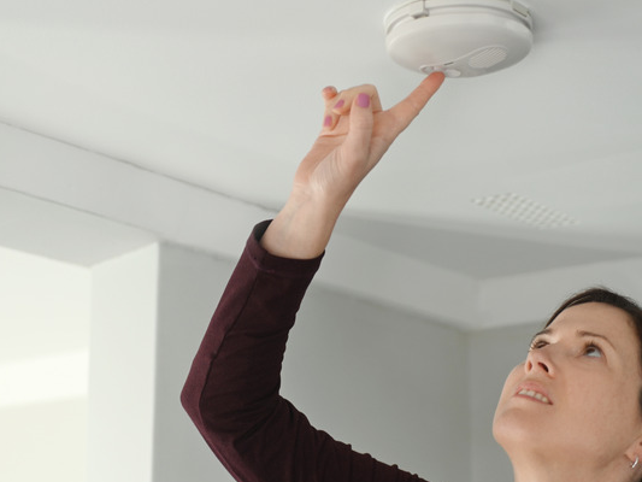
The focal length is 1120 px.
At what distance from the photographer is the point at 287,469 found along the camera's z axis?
1699 mm

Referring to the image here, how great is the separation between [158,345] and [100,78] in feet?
2.36

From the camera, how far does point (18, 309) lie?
4224mm

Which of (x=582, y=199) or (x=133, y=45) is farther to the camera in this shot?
(x=582, y=199)

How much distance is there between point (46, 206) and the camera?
2.37 metres

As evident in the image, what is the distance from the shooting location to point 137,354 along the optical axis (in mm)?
2596

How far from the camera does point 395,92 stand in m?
2.12

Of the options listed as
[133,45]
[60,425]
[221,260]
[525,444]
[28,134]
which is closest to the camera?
[525,444]

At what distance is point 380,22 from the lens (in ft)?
6.08

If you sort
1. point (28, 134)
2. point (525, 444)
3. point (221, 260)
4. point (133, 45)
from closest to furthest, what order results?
1. point (525, 444)
2. point (133, 45)
3. point (28, 134)
4. point (221, 260)

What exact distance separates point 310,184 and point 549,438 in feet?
1.68

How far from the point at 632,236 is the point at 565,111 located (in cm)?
88

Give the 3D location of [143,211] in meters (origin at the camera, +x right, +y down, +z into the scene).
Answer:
(-0.40, -0.07, 2.54)

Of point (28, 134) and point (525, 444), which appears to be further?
point (28, 134)

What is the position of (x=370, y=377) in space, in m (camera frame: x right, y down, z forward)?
(0.14, 0.38, 3.13)

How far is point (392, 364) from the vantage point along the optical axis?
10.6ft

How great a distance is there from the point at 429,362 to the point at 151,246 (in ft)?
3.60

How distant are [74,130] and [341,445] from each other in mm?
949

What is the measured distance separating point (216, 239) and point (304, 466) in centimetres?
107

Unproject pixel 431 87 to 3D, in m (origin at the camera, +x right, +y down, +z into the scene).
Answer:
(0.16, -0.22, 1.61)

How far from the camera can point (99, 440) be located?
2627 mm

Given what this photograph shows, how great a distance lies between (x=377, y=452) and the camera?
10.1 feet

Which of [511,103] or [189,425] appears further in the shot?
[189,425]
